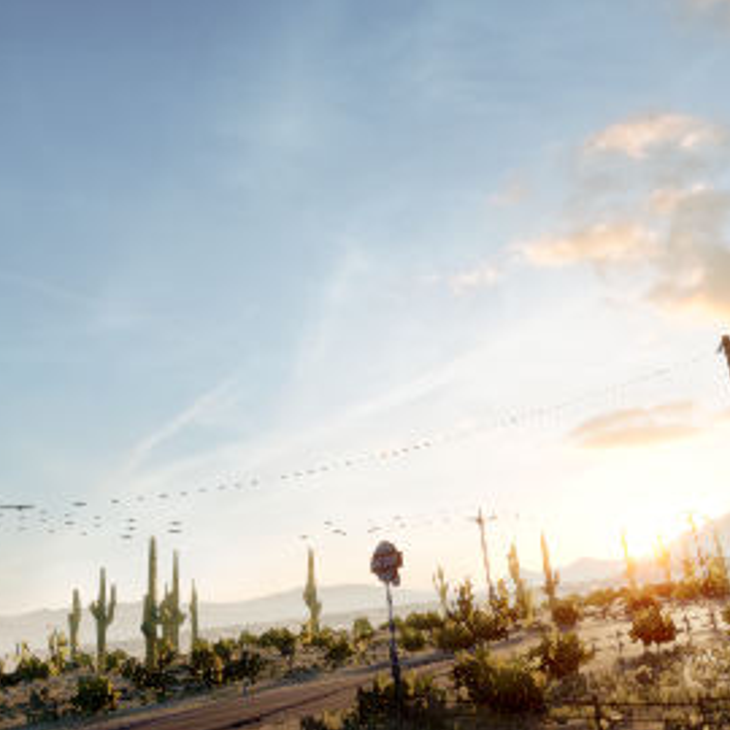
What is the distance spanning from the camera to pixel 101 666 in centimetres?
6355

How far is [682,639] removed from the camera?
4467 centimetres

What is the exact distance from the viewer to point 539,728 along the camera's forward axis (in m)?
22.7

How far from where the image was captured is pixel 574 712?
23.0 meters

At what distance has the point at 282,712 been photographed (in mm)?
29941
